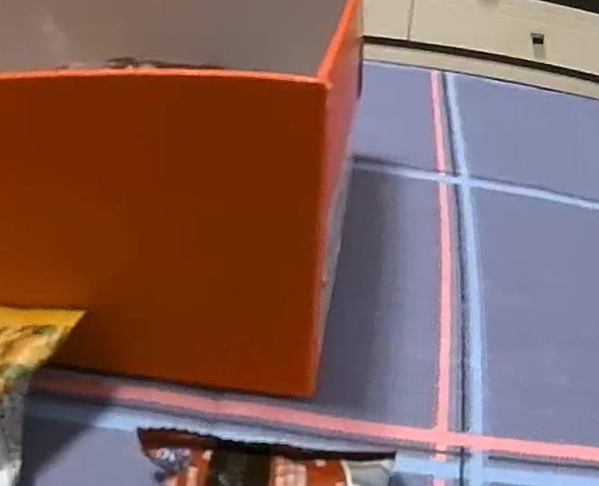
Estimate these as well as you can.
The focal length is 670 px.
line length the orange box seen at (20, 210) to point (35, 419) ... 67 mm
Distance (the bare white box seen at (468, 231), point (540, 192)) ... no bare white box visible
